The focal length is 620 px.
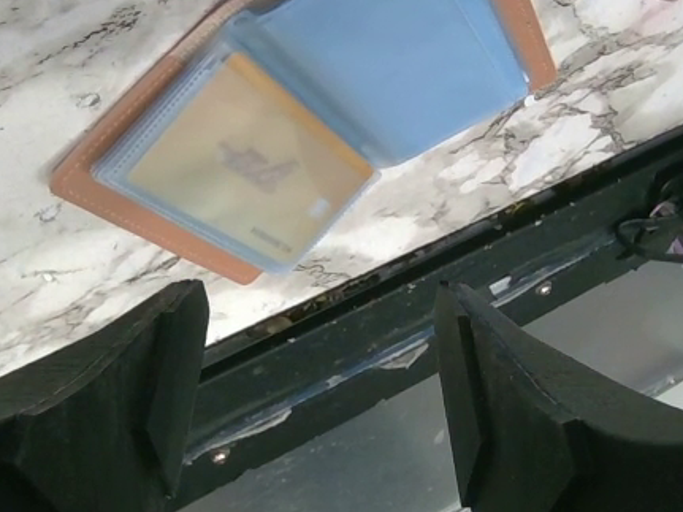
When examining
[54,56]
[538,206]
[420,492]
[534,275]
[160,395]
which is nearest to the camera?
[160,395]

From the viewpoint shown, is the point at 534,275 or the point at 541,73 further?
the point at 534,275

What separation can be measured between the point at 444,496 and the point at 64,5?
2.281ft

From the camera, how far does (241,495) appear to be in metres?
0.45

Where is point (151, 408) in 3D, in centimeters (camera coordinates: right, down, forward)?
(-3.4, 2.7, 11.2)

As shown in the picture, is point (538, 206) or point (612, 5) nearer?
point (612, 5)

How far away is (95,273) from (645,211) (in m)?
0.37

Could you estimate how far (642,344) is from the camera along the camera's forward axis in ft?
2.23

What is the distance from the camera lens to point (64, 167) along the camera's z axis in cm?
19.4

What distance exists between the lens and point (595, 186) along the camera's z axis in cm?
38.3

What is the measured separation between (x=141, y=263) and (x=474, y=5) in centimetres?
15.6

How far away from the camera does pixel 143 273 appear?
249 mm

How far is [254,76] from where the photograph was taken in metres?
0.19

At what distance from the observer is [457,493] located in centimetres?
75.0

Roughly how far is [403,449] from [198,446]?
23.3 centimetres

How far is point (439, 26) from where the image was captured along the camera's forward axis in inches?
7.71

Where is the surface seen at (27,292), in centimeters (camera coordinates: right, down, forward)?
(-11.5, 1.3, 22.9)

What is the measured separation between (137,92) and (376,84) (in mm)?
79

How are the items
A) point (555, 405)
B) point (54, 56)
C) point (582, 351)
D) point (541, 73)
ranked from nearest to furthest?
point (555, 405) → point (54, 56) → point (541, 73) → point (582, 351)

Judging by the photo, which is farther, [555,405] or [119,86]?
[119,86]

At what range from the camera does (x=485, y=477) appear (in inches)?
4.27

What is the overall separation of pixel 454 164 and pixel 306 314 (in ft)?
0.37

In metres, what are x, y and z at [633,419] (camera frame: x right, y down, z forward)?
(0.033, 0.018, 0.071)
